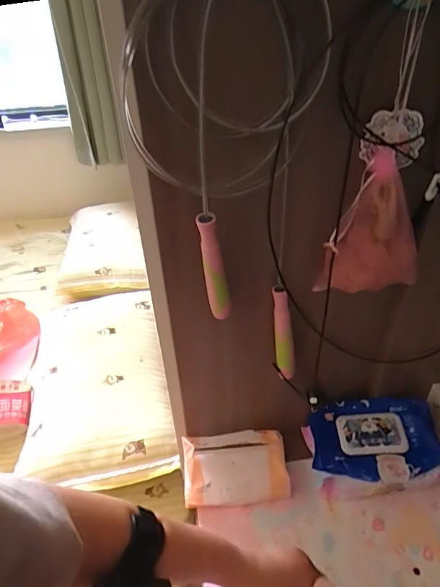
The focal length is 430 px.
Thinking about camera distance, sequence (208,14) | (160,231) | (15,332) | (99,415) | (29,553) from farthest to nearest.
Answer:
1. (15,332)
2. (99,415)
3. (160,231)
4. (208,14)
5. (29,553)

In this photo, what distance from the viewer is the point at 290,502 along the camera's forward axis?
0.663m

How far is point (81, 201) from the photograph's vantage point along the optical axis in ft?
6.082

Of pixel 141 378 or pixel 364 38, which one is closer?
pixel 364 38

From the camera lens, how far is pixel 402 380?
0.668m

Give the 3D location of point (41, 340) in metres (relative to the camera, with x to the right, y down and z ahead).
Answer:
(-0.533, 0.139, 1.278)

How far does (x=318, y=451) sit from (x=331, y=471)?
3.2cm

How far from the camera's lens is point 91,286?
134.4 centimetres

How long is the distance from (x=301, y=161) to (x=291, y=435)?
482mm

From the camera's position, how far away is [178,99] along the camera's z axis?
40.3 centimetres

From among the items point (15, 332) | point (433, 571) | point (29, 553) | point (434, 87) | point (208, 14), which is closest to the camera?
point (29, 553)

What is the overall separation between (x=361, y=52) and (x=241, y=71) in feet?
0.334

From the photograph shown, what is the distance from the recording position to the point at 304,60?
34.7cm

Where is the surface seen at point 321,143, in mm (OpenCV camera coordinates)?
(94, -139, 398)

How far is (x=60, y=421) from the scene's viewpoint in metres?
1.036

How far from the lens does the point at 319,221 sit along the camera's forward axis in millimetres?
464

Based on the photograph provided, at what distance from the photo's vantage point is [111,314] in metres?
1.232

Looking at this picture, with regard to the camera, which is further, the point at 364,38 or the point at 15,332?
the point at 15,332

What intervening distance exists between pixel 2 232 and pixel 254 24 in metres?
1.693

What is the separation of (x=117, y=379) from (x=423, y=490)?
71.5 centimetres

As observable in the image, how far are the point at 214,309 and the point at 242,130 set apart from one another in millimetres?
202

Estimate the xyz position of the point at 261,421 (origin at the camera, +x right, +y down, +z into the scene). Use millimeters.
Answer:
(66, 205, 687)
